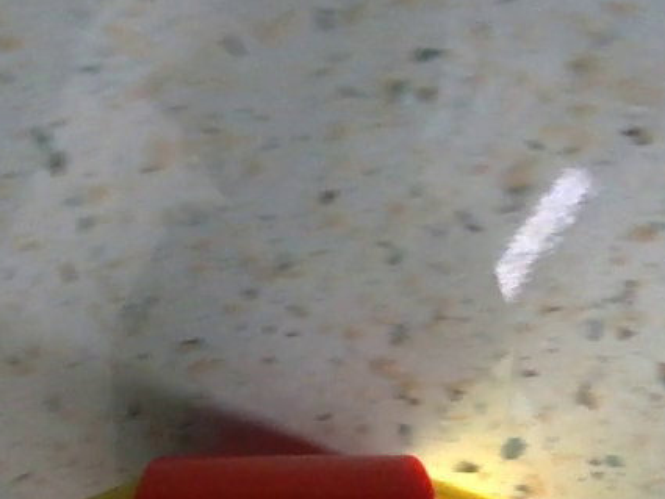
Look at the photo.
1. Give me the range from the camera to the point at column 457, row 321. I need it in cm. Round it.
The point at column 457, row 321 sits about 9 centimetres away.
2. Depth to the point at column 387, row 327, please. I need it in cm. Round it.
Maybe 9 centimetres.
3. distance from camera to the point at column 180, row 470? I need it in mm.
Close to 68 millimetres.
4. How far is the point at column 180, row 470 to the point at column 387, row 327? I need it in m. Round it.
They're about 0.03 metres apart.
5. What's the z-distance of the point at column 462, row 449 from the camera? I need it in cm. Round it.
Depth: 9 centimetres.
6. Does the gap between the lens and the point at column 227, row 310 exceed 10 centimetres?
No.
